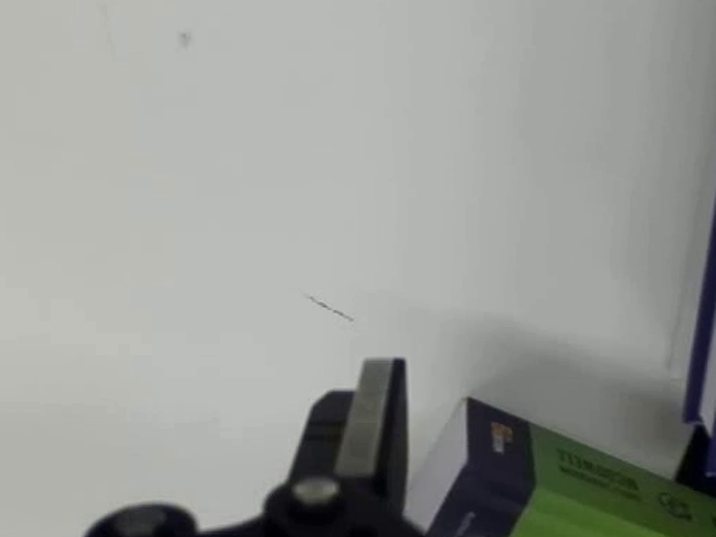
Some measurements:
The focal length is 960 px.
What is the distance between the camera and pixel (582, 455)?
15.5 inches.
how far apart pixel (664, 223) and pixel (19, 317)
9.9 inches.
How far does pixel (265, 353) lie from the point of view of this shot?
15.4 inches.
